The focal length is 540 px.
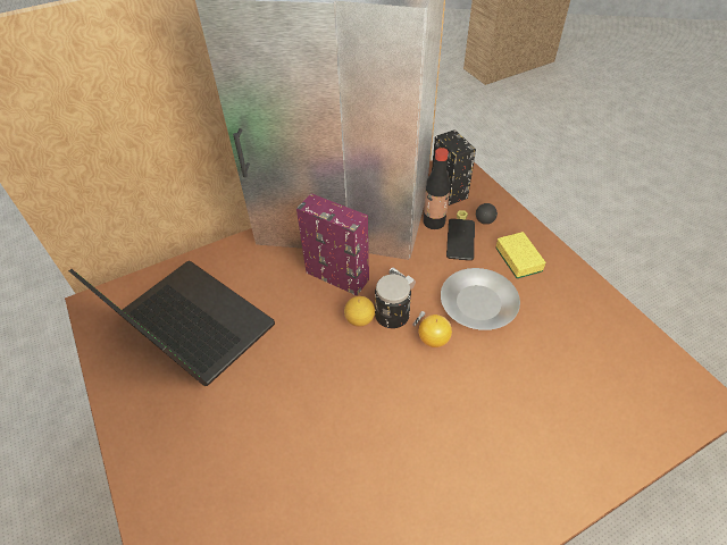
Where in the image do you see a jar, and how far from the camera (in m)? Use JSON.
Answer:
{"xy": [392, 301], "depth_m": 1.159}

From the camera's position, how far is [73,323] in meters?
1.266

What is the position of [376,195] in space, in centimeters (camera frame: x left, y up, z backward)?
(-3.0, 17.6, -123.8)

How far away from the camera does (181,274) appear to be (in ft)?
4.406

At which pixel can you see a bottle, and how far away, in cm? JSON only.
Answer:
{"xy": [437, 192], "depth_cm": 134.6}

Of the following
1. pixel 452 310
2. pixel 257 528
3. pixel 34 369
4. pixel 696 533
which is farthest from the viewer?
pixel 34 369

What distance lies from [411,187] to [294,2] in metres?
0.445

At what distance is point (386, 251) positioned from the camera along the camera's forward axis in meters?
1.371

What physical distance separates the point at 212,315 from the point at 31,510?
3.053 feet

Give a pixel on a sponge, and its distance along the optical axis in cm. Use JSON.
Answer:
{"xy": [520, 254], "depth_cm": 133.0}

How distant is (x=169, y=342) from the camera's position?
1.210 m

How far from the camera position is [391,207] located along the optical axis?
1254 mm

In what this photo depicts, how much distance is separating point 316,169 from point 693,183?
6.804 ft

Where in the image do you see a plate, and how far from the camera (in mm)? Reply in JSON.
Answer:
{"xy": [479, 299], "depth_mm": 1283}

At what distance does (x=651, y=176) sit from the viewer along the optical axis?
252.0 cm

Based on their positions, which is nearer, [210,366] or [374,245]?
[210,366]

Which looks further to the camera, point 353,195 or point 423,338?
point 353,195

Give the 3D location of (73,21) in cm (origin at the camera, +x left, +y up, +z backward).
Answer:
(58.1, 50.4, -108.1)

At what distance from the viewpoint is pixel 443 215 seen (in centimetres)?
141.3

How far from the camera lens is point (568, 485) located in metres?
0.999

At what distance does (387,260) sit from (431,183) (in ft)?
0.725
